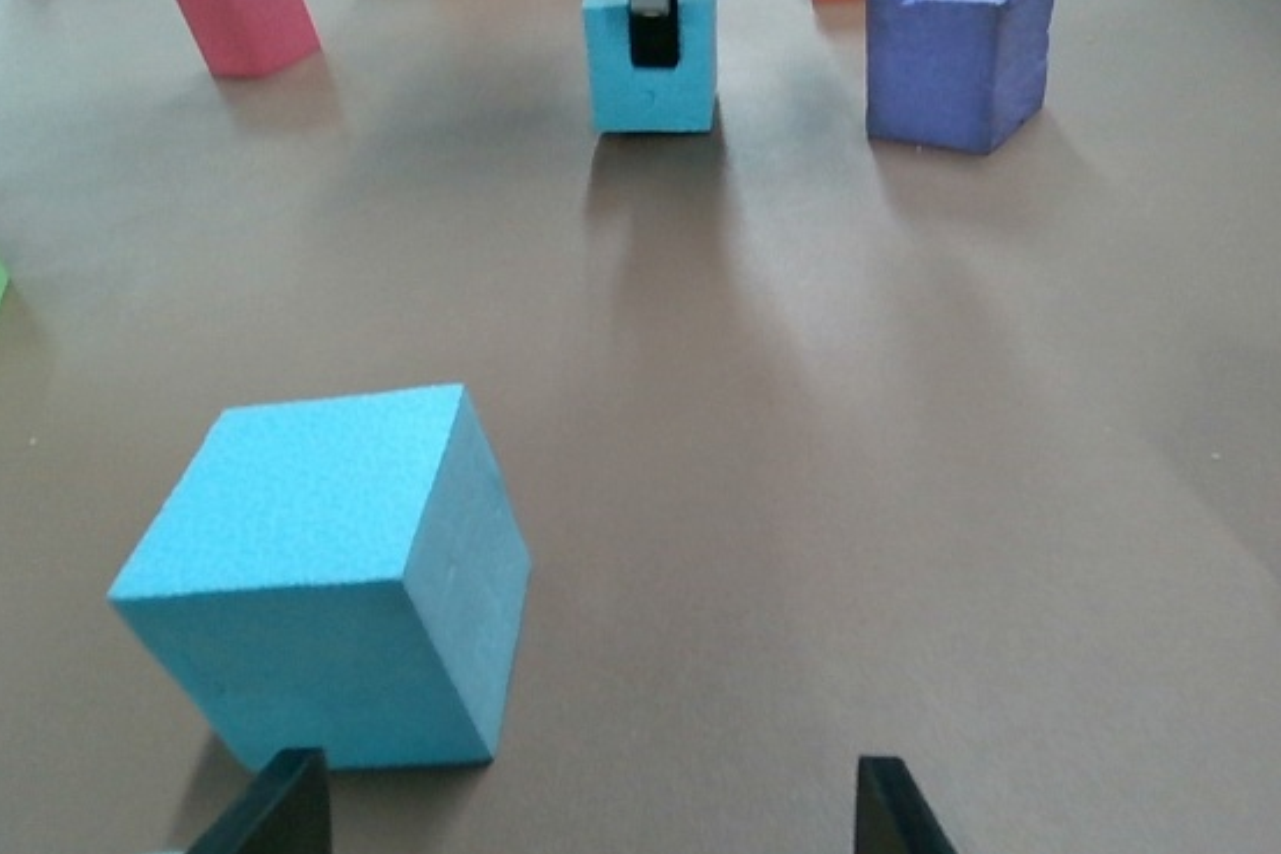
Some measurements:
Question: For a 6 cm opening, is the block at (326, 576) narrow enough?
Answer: No.

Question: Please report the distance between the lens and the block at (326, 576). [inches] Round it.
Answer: Estimated at 7 in.

